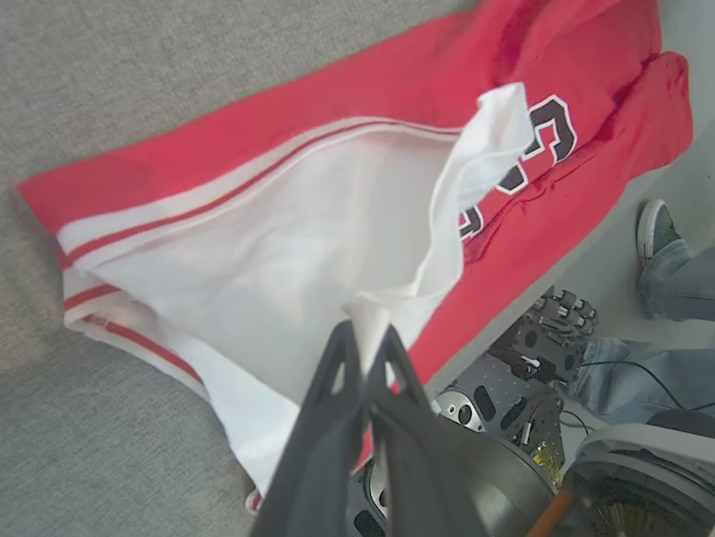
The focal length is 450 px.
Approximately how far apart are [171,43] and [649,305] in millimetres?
731

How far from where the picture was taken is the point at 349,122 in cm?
21.1

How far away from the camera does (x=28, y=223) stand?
0.162m

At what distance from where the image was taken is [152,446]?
0.191 meters

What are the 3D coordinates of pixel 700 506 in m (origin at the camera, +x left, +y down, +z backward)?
(-0.202, 0.139, -0.241)

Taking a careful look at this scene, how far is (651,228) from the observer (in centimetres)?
66.1

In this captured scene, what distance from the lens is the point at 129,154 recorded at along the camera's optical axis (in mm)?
175

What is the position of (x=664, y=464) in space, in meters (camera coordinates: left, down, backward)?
(-0.197, 0.125, -0.268)

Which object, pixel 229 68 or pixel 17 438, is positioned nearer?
pixel 17 438

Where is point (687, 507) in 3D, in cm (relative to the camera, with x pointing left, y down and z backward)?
(-19.9, 14.3, -24.7)

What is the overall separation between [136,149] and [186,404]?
0.109 meters

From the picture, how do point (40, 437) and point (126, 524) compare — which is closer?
point (40, 437)

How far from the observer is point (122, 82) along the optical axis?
17.9 cm

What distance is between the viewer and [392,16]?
0.845 feet

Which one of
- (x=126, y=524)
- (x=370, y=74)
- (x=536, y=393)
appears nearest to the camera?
(x=126, y=524)

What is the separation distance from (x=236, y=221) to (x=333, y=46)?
0.112 m

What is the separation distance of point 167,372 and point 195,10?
15.1 cm

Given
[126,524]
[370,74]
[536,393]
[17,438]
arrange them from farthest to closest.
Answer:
[536,393] → [370,74] → [126,524] → [17,438]

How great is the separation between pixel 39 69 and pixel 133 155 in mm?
41

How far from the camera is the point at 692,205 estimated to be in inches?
28.28

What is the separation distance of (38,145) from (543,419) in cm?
46.0

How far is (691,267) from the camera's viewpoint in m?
0.629
